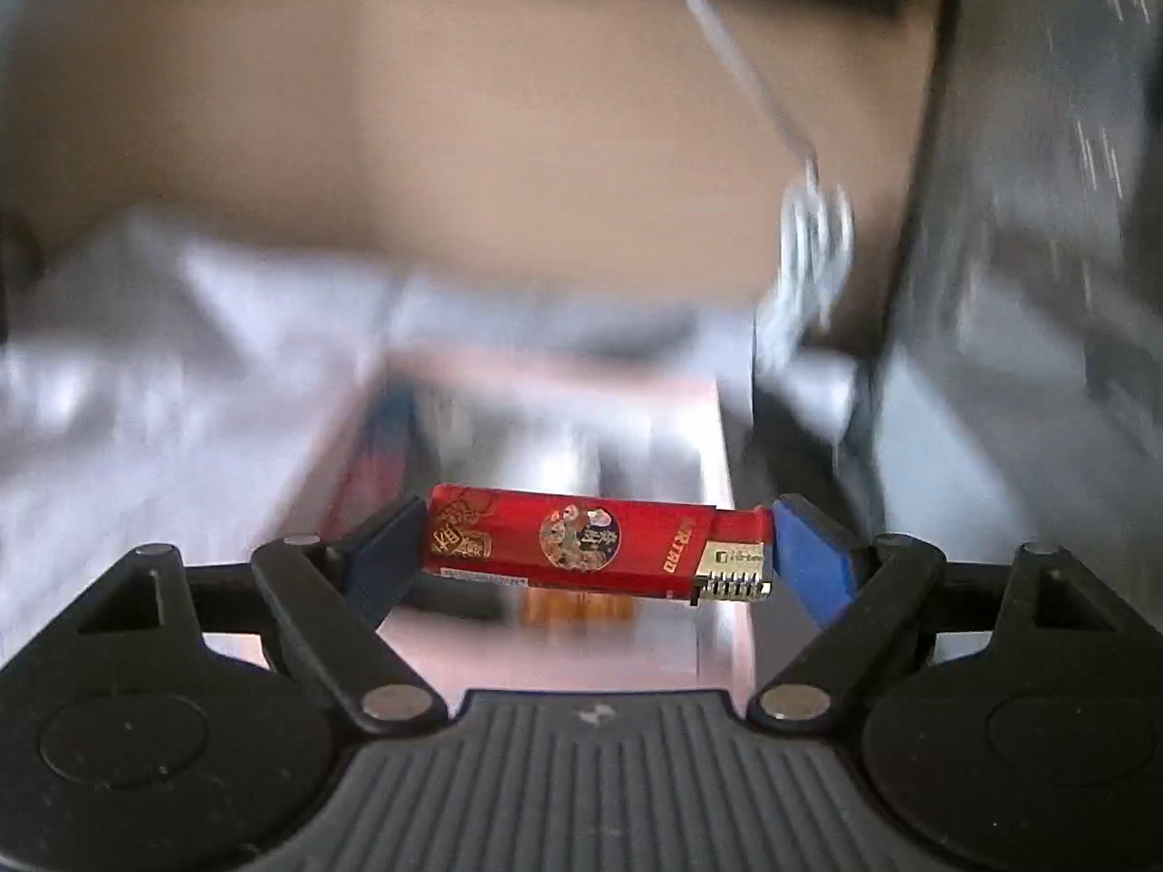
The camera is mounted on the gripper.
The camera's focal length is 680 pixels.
Length of the red lighter (longest side)? Use centimeters.
Answer: 6.8
Width of the red lighter please. Use centimeters.
Answer: 1.8
What distance is the red lighter from the camera at? Use centimeters.
Answer: 12.7
